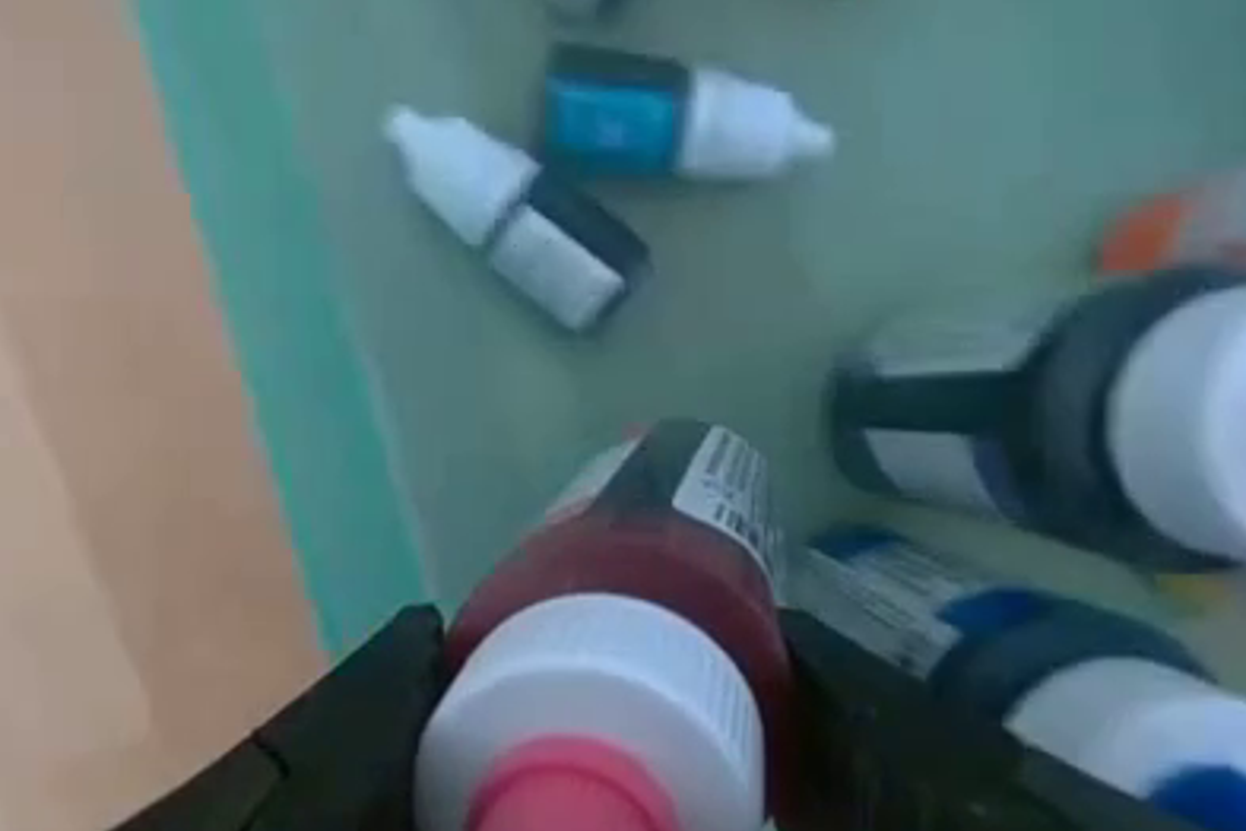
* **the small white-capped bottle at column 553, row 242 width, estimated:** 0.017 meters.
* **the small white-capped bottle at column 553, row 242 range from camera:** 0.171 meters.
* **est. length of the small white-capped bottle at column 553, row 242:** 0.051 meters.
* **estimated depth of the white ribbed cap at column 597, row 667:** 0.074 meters.
